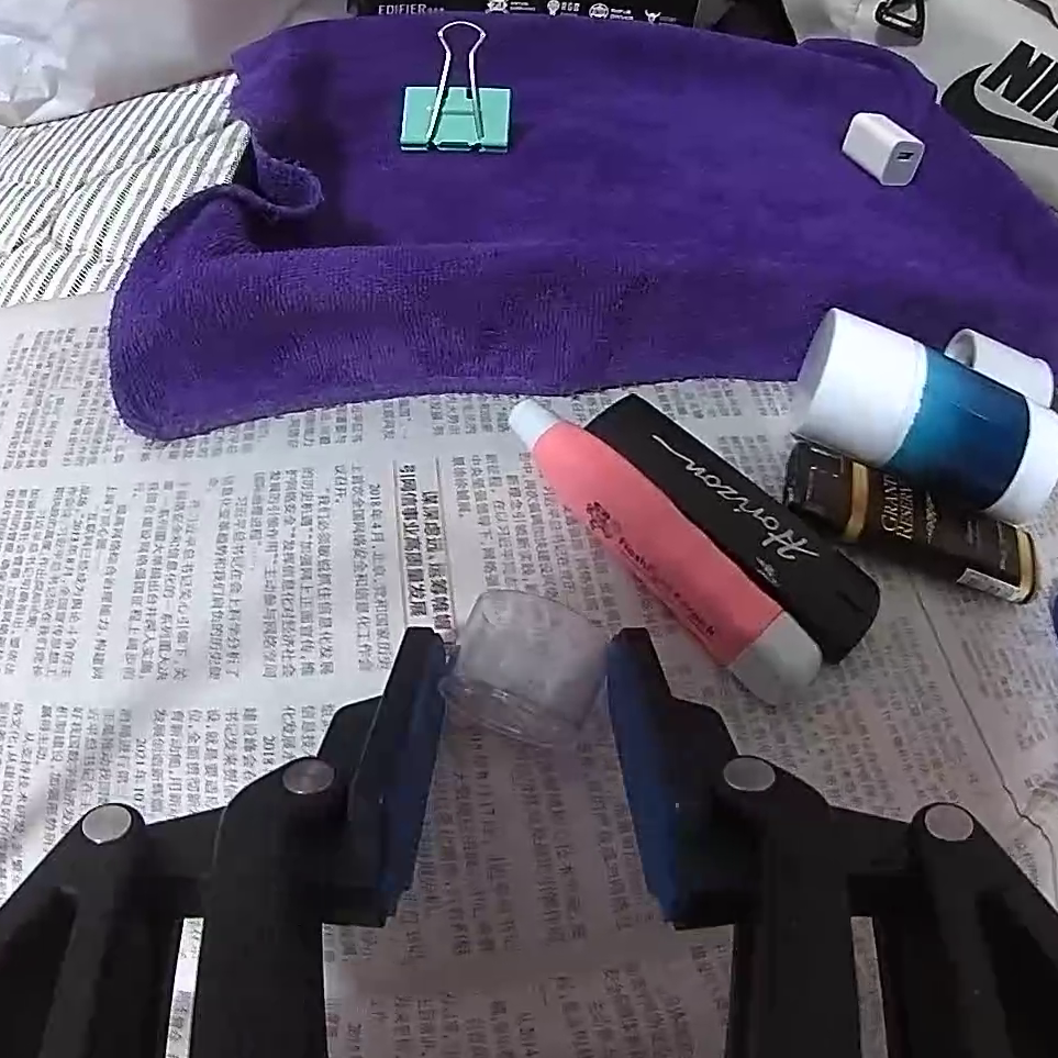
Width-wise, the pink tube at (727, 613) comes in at 1.6 cm.
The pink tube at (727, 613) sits 12.7 cm from the camera.
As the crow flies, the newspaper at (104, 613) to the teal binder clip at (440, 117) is 20.8 cm.
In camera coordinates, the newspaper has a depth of 12.7 cm.
